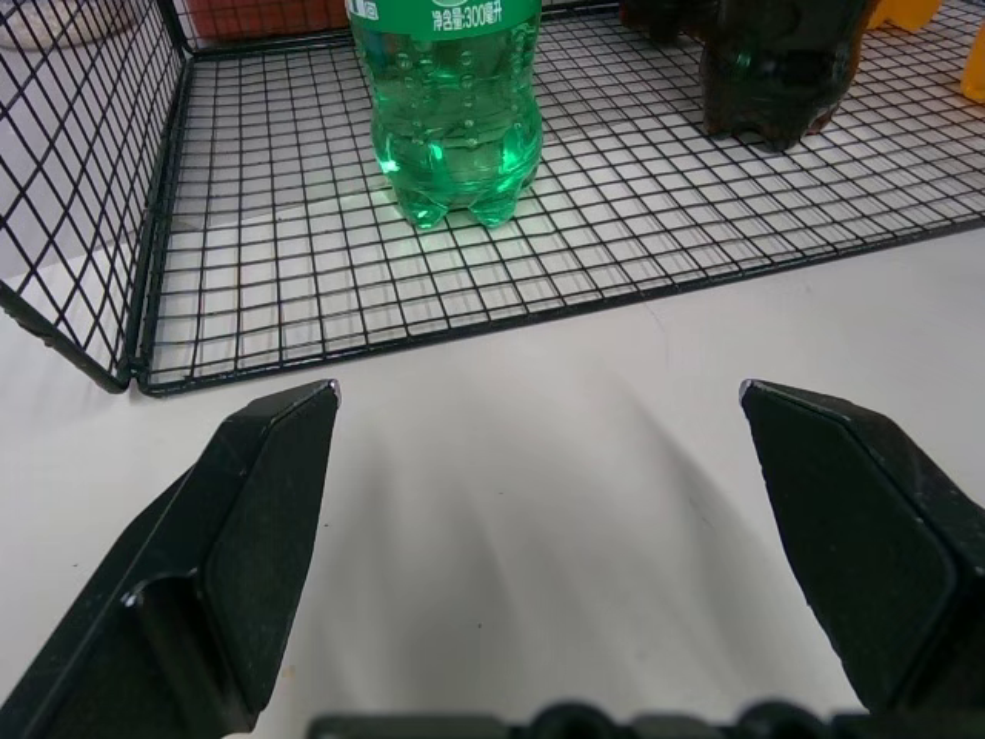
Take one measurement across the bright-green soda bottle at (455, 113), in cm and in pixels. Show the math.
True span ≈ 5.6 cm
Opposite edges: (374, 113), (539, 113)
Apparent span = 539 − 374 = 165 px
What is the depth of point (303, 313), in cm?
20.0
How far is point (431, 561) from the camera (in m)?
0.141
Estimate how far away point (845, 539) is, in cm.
7.5
